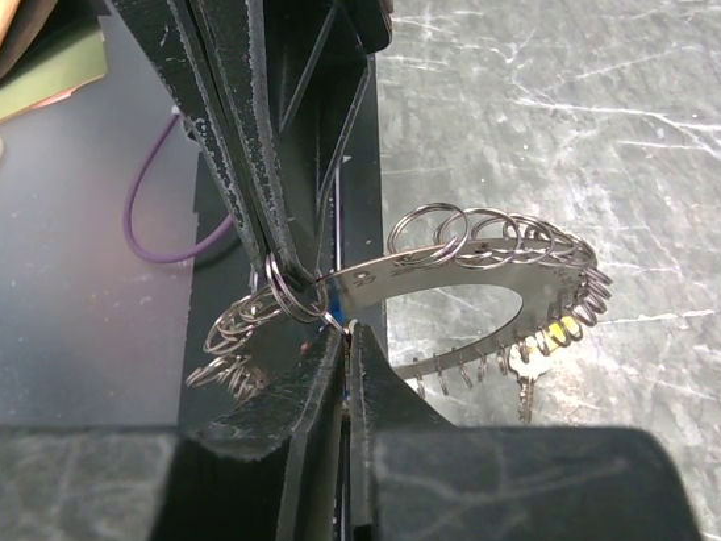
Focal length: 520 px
Q1. Say the depth of the surface at (433, 78). Use m. No need to be exact. Reply in plain English.
A1. Roughly 0.46 m.

Q2. Taking the surface at (671, 481) as the reference, how far behind it is the surface at (104, 73) in depth (m)? No need to be exact. Reply in plain English.
A2. By about 0.52 m.

Q3. From the camera's point of view, is the surface at (67, 302) or the keys at (529, 382) farther away? Reply in plain English.
A3. It's the surface at (67, 302).

Q4. Can you tell how far the surface at (90, 234) is from the camera (m)? No need to be exact. Reply in plain English.
A4. 0.47 m or so.

Q5. Can you tell how far the surface at (251, 431) is from the camera (m)? No need to be exact. Reply in plain English.
A5. Close to 0.08 m.

Q6. How far do you reckon the surface at (713, 283) is from the surface at (104, 73) (m)? No need to be exact. Reply in plain English.
A6. Roughly 0.60 m.

Q7. Not the pixel distance, the real one: how far is the keys at (529, 382) from the surface at (671, 481) (m)? No need to be exact. Reply in plain English.
A7. I get 0.32 m.

Q8. Tell me the distance from the viewpoint to the surface at (713, 283). Use m. No need to be exact. Reply in plain English.
A8. Roughly 0.33 m.

